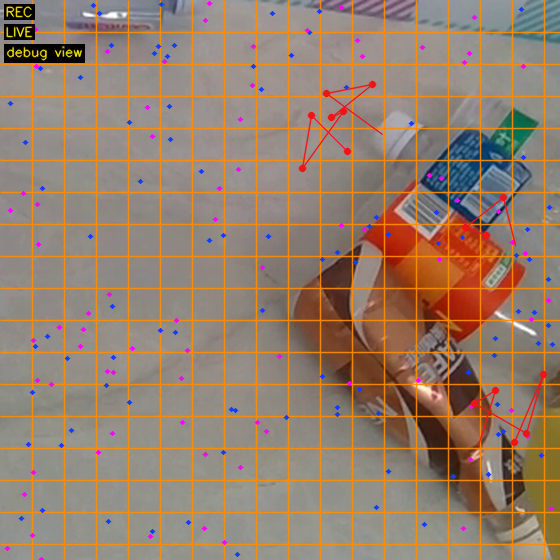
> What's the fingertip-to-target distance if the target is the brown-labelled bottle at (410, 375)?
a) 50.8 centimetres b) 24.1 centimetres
b
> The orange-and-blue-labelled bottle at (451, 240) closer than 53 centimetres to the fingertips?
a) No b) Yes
b
